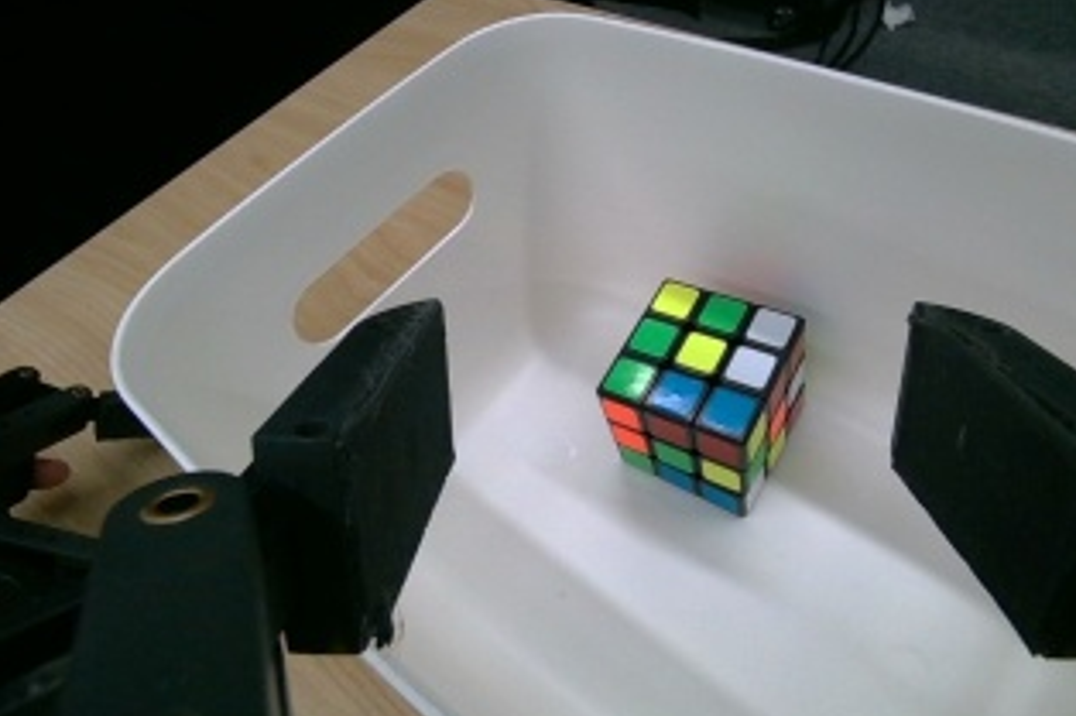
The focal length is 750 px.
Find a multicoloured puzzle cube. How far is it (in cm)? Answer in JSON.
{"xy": [700, 388], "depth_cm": 25.1}
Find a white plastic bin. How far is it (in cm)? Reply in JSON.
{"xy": [621, 611], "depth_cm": 26.9}
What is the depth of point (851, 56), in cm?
147.9
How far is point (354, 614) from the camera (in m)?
0.071
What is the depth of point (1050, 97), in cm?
132.7
